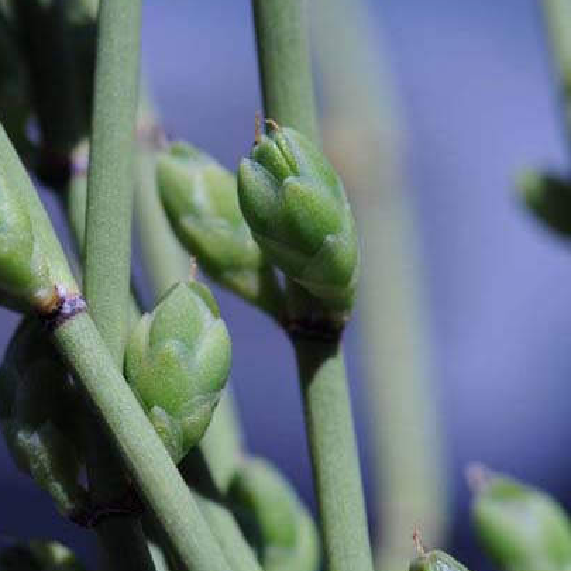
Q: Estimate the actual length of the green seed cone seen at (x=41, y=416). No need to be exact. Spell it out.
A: one centimetre
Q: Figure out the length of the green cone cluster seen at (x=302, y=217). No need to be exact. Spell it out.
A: one centimetre
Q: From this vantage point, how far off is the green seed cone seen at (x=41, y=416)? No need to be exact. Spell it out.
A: eleven centimetres
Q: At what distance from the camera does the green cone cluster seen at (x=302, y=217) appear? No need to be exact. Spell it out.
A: eleven centimetres
